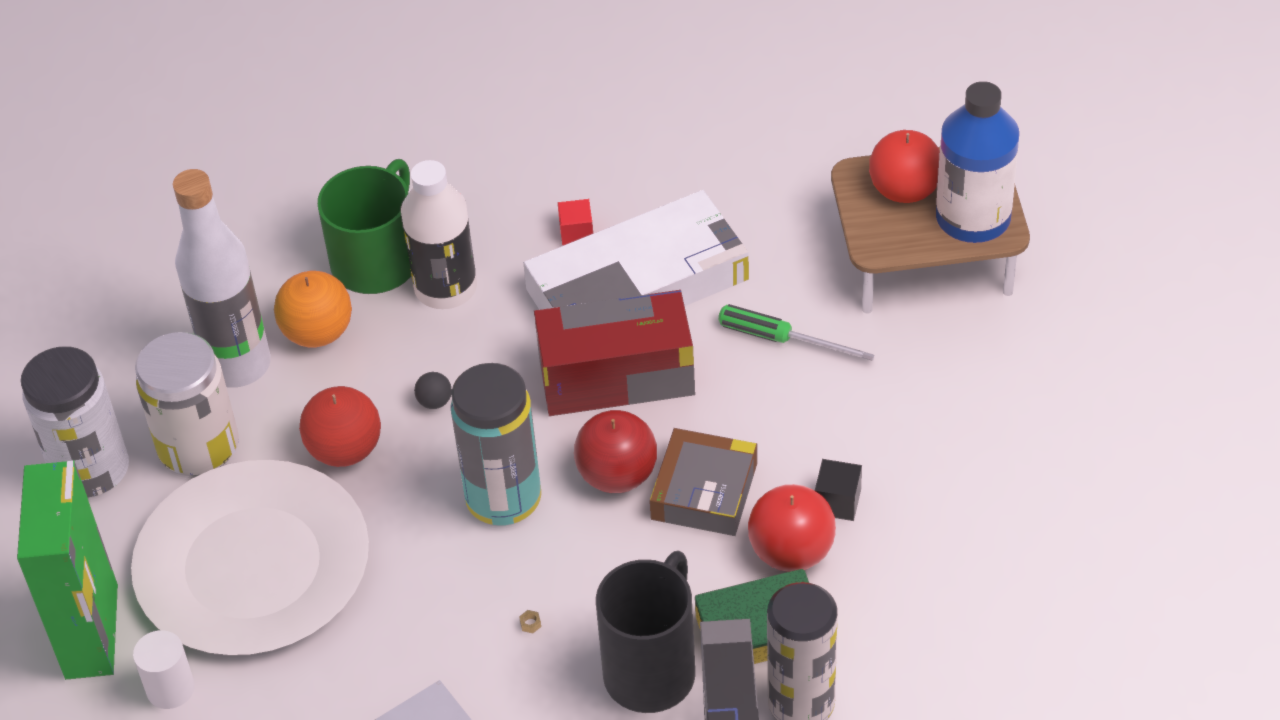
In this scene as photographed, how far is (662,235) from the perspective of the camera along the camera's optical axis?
2311 millimetres

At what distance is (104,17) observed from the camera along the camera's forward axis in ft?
8.47

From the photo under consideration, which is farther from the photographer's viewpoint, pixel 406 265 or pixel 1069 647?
pixel 406 265

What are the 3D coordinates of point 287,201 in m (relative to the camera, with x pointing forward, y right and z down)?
(2.411, -0.329, -0.148)

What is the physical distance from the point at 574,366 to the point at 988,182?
0.38 meters

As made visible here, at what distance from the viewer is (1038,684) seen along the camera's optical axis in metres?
2.04

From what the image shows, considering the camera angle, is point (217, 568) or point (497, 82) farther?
point (497, 82)

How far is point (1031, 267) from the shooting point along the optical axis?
7.609ft

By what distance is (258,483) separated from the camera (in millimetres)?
2188

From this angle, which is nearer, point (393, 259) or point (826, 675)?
point (826, 675)

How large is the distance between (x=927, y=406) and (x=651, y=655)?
1.283 ft

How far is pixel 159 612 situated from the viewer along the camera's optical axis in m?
2.10

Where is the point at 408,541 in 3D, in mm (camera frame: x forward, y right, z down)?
(2156, -193, 152)

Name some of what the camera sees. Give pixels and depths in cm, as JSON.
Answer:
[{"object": "plate", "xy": [250, 557], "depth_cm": 214.8}, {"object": "jar", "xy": [186, 403], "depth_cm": 213.4}]

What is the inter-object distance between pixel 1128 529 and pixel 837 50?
2.021 feet

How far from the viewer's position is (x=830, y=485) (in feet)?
7.00

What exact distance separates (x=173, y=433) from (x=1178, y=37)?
3.419 feet

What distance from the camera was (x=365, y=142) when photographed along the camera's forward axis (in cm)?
245.5
